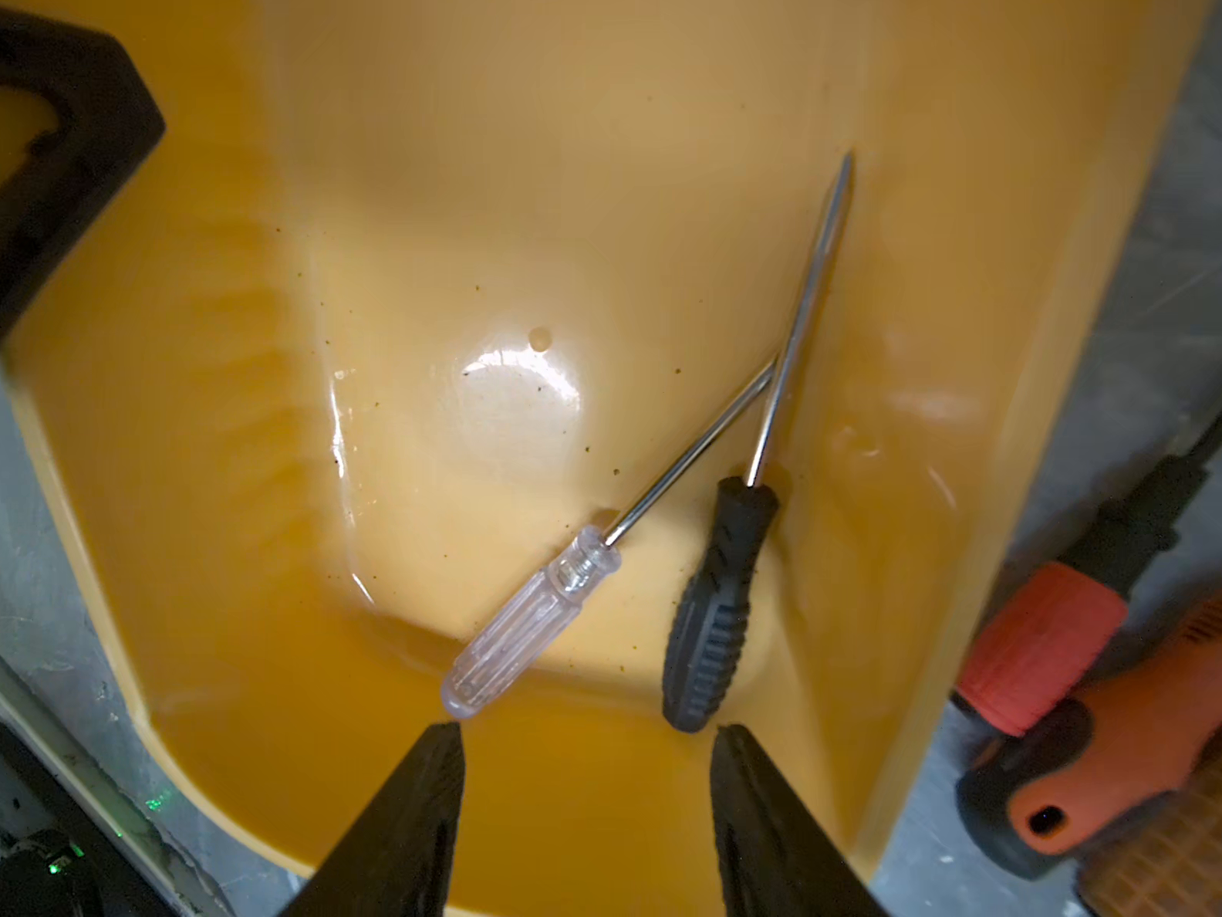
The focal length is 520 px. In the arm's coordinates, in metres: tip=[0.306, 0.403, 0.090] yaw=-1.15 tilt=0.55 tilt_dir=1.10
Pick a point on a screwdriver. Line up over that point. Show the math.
Screwdriver: pixel (538, 613)
Spot straight below the gripper: (649, 626)
Gap right in the picture ≈ -0.029 m
Gap up in the picture ≈ 0.005 m
Picture right, in the arm's axes = (cos(yaw), sin(yaw)) = (cos(-1.15), sin(-1.15)) = (0.408, -0.913)
Picture up, in the arm's axes = (-sin(yaw), cos(yaw)) = (0.913, 0.408)
Move = gap right × picture right + gap up × picture up = -0.029 × (0.408, -0.913) + 0.005 × (0.913, 0.408) = (-0.007, 0.029) m
Goal = tip + move = (0.306, 0.403) + (-0.007, 0.029) = (0.299, 0.432) m
Length of the move = √((-0.007)² + 0.029²) = 0.030 m
Lined up to begin with (within 0.02 m)? 0.030 ≥ 0.02, so no
